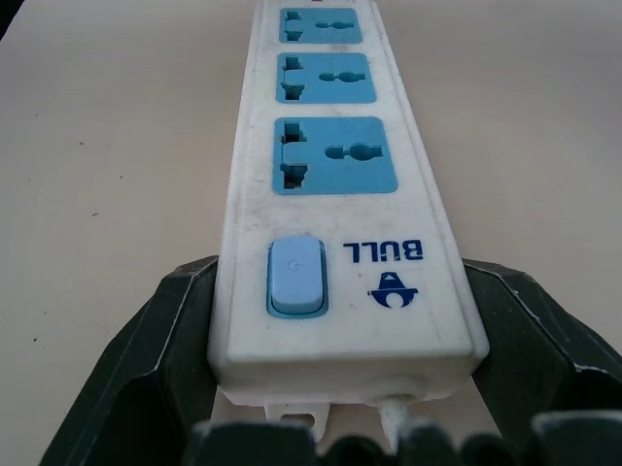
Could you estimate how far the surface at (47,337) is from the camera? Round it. Somewhere near 11 centimeters.
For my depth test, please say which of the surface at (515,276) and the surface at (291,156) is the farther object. My answer is the surface at (291,156).
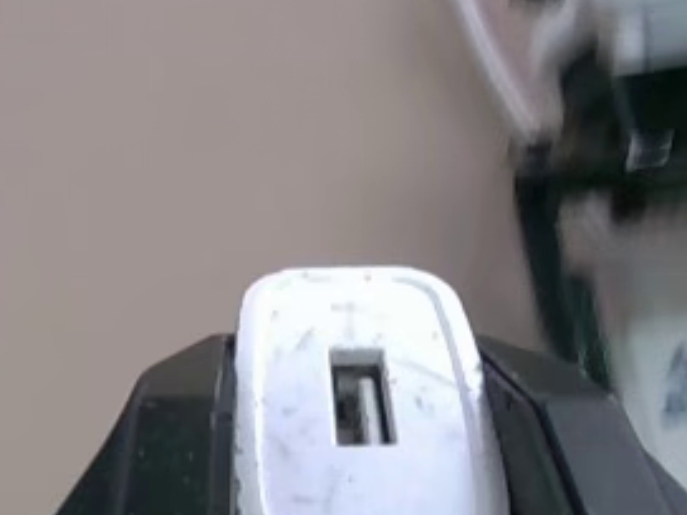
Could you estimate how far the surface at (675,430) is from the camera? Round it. Somewhere near 24 centimeters.
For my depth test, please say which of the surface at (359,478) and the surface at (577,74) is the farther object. My answer is the surface at (577,74).
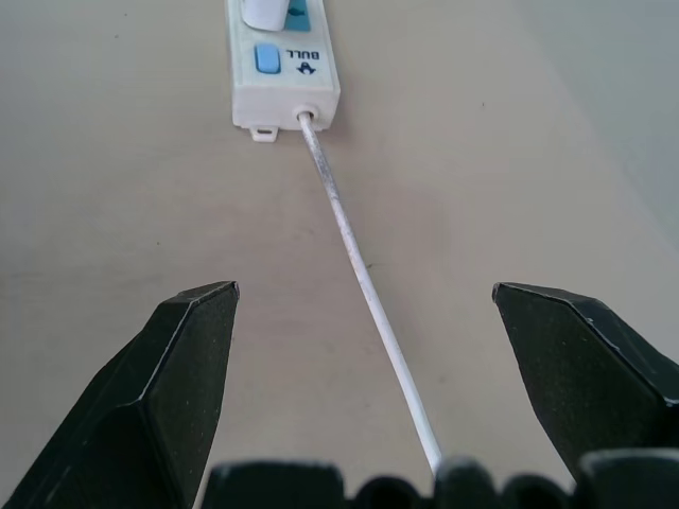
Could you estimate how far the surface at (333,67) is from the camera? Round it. Somewhere near 24 centimeters.
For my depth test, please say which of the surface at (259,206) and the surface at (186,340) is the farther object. My answer is the surface at (259,206).
